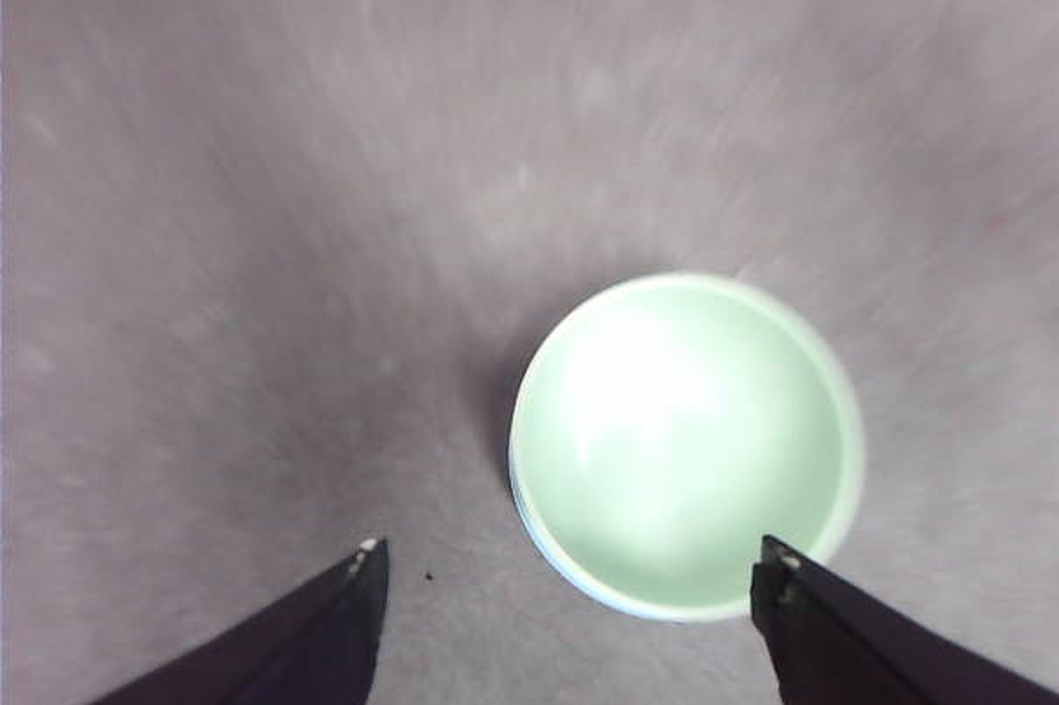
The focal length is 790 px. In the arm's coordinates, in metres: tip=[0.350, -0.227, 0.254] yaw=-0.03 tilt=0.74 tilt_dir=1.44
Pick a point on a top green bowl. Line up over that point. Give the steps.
Top green bowl: at (687, 443)
Going straight down, the gripper lands at: (525, 662)
Gap right in the picture ~ 0.078 m
Gap up in the picture ~ 0.102 m
Picture right, in the arm's axes = (cos(yaw), sin(yaw)) = (cos(-0.03), sin(-0.03)) = (1.000, -0.030)
Picture up, in the arm's axes = (-sin(yaw), cos(yaw)) = (0.030, 1.000)
Move = gap right * picture right + gap up * picture up = 0.078 * (1.000, -0.030) + 0.102 * (0.030, 1.000) = (0.081, 0.100) m
New position = tip + move = (0.350, -0.227) + (0.081, 0.100) = (0.431, -0.127) m
Distance to move = sqrt(0.081**2 + 0.100**2) = 0.129 m
Lined up already (within 0.02 m)? 0.129 >= 0.02, so no
